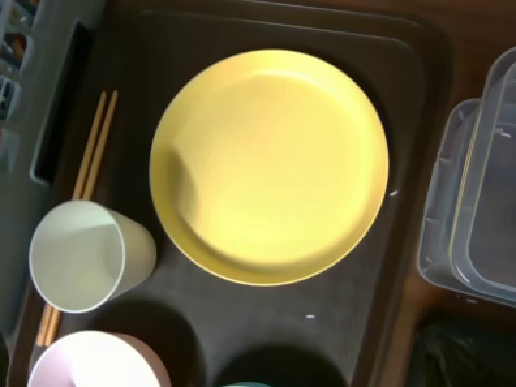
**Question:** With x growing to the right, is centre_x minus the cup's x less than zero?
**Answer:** No.

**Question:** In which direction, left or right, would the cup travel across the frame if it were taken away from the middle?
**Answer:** Left.

